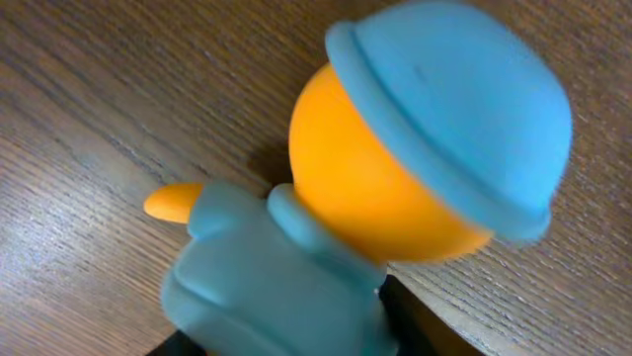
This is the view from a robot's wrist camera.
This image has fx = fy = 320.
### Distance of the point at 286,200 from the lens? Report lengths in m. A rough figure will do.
0.07 metres

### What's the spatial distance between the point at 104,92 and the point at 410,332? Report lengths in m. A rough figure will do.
0.11 metres

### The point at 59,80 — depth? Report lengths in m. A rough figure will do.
0.10 metres

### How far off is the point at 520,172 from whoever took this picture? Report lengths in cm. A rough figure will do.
6 centimetres

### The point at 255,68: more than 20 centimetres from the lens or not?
no

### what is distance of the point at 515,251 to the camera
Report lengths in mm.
102 millimetres

